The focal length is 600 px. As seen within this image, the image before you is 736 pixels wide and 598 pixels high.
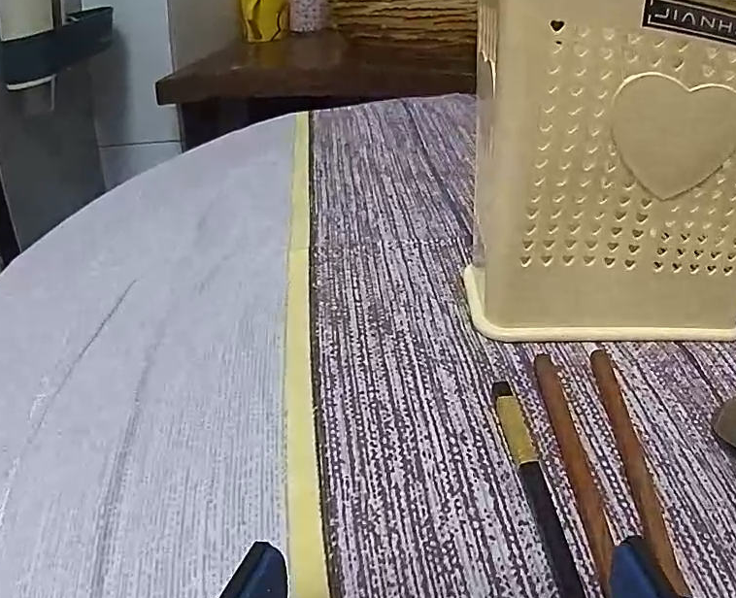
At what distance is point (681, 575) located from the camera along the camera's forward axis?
147mm

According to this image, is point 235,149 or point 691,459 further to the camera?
point 235,149

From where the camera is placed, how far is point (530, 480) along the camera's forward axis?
0.180 m

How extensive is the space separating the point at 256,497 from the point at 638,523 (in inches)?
4.87

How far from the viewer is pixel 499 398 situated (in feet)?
0.687

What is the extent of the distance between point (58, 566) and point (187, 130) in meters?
0.833

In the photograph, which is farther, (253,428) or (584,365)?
(584,365)

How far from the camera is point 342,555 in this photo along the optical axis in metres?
0.163

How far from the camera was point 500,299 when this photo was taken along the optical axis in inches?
9.48

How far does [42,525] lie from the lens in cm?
17.3

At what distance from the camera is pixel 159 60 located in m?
0.835

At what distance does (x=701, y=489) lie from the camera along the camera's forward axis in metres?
0.173

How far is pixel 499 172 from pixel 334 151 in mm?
233

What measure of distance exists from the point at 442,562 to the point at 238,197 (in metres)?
0.280

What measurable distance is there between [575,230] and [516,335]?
5.2 centimetres

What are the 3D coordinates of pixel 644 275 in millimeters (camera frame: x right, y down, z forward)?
(113, -12, 228)

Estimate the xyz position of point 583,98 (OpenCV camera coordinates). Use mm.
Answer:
(70, -71, 187)

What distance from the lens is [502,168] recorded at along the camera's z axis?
20.9cm

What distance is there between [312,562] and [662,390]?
0.151 m

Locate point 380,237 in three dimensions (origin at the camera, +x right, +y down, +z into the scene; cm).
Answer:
(0.6, -3.4, 32.7)

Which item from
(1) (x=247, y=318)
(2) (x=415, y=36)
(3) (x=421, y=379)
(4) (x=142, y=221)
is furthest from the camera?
(2) (x=415, y=36)

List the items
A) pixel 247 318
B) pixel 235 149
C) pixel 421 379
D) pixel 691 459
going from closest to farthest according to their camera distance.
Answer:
1. pixel 691 459
2. pixel 421 379
3. pixel 247 318
4. pixel 235 149

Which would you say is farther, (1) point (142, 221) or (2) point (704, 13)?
(1) point (142, 221)
